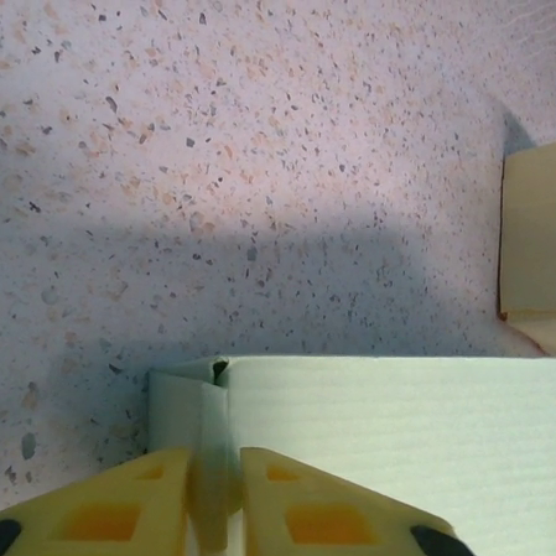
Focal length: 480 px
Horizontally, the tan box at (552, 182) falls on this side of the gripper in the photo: right
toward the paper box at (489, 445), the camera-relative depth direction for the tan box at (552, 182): closer
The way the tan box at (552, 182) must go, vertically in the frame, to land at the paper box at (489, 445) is down.
